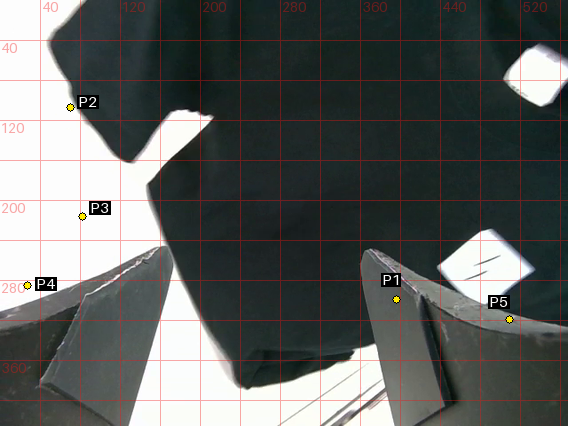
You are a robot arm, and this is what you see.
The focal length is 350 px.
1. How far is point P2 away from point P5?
53.4 cm
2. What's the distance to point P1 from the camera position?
10.6 cm
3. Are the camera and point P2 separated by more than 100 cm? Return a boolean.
false
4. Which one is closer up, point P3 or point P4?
point P4
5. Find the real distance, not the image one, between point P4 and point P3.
9.3 cm
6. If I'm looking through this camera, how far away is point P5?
7.4 cm
